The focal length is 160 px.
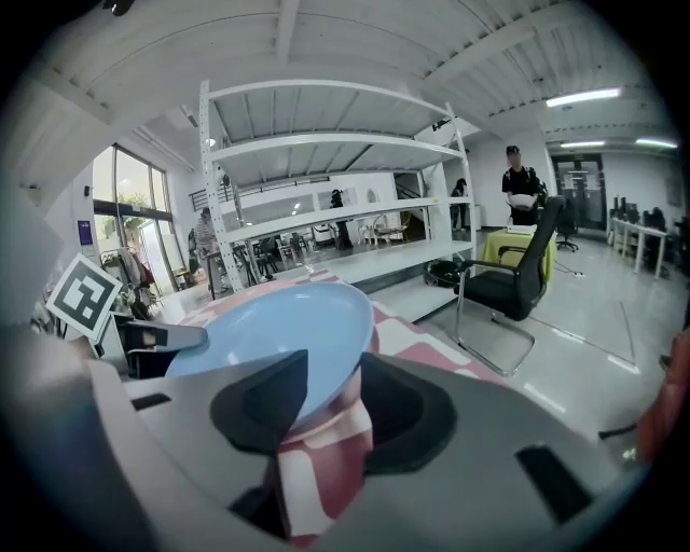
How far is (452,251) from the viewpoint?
3.943 ft

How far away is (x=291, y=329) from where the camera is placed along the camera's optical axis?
195mm

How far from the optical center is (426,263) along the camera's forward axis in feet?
5.341

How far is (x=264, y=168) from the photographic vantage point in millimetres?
940

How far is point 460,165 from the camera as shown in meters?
3.550

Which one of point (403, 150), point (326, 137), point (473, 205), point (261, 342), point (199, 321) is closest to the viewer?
point (261, 342)

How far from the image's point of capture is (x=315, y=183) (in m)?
6.121

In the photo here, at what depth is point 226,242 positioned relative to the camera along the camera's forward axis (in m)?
0.688

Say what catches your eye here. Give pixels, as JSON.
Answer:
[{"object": "pinkish strip", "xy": [336, 400]}]

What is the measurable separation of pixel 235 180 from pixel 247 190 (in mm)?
175

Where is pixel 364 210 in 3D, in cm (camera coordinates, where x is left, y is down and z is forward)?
(-16.6, -36.8, 87.6)

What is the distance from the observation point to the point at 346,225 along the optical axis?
5.139m

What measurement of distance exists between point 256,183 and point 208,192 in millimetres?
637

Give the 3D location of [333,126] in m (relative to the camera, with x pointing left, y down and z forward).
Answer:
(0.015, -1.336, 1.157)

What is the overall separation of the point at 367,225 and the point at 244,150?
4.248 meters

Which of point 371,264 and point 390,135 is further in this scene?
point 390,135

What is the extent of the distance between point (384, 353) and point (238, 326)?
7.65 inches

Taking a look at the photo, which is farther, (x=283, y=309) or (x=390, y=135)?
(x=390, y=135)
